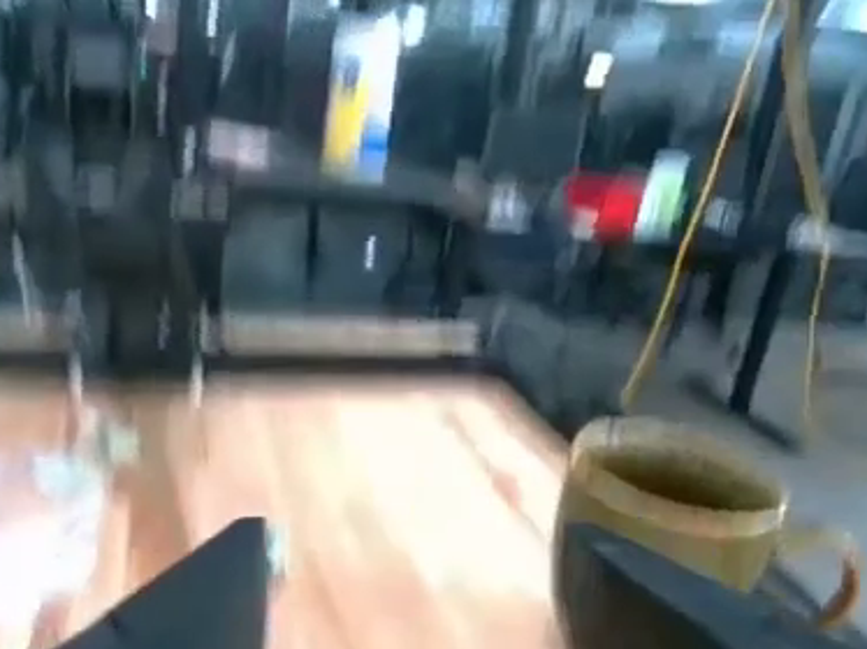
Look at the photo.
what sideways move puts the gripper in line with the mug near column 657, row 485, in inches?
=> right: 6.0 inches
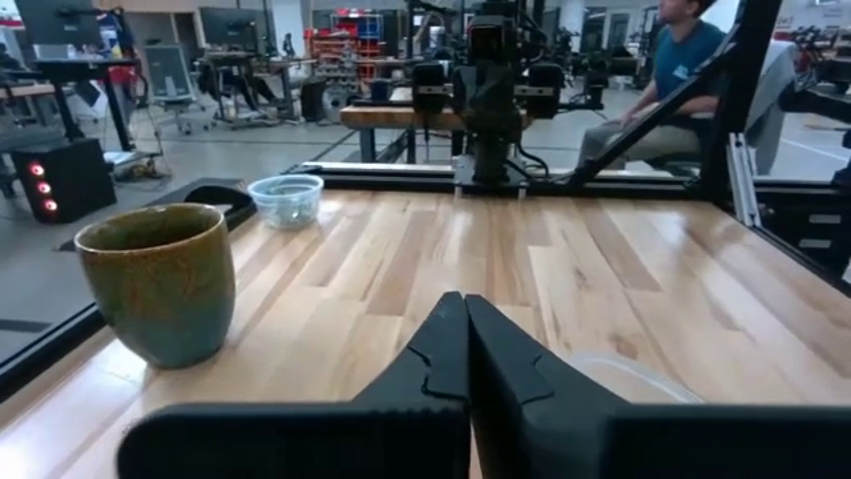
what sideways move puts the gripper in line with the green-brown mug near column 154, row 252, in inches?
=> left: 7.6 inches
